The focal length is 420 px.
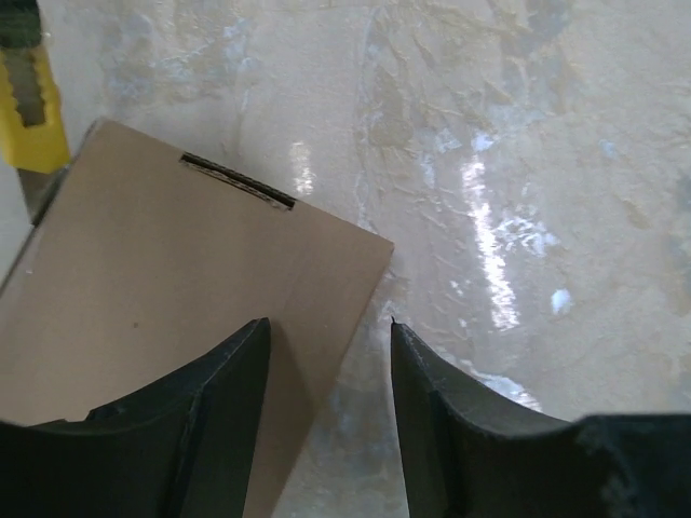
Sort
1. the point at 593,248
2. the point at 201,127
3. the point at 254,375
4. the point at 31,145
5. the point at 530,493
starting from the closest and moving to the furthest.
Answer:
the point at 530,493, the point at 254,375, the point at 31,145, the point at 593,248, the point at 201,127

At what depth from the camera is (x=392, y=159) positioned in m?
0.191

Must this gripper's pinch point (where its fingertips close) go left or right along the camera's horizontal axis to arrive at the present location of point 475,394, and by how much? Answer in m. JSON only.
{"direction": "right", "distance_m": 0.033}

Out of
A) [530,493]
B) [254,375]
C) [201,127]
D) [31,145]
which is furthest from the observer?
[201,127]

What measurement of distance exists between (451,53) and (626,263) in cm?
12.2

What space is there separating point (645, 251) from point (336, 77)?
0.157m

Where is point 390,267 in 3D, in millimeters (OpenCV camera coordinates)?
(16, 2, 184)

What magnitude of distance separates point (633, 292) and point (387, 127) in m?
0.127

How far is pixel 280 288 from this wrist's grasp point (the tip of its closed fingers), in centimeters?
2.5

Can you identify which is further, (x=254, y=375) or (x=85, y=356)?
(x=85, y=356)

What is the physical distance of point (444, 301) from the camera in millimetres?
180

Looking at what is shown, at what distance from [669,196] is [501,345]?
97 mm

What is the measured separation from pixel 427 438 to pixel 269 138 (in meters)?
0.157

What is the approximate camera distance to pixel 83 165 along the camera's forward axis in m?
0.164

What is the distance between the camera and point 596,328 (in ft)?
0.570

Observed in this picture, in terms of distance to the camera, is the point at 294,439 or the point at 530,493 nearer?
the point at 530,493

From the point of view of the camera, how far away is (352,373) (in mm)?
179

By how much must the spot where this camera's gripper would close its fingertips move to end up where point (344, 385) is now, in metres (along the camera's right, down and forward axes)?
(0.005, 0.028, 0.030)

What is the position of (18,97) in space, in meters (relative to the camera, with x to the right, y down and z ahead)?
(-0.112, -0.055, 0.140)

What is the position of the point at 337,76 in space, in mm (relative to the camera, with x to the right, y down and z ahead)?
(-7, -88, 198)

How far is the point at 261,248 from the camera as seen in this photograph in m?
0.158

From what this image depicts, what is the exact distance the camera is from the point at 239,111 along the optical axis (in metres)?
0.200

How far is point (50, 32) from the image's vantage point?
214 millimetres

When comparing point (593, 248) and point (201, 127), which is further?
point (201, 127)

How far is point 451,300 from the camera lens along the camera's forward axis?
0.590 ft

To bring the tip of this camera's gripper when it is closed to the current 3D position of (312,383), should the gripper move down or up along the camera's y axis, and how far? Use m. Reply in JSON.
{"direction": "down", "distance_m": 0.021}

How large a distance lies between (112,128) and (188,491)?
0.148 m
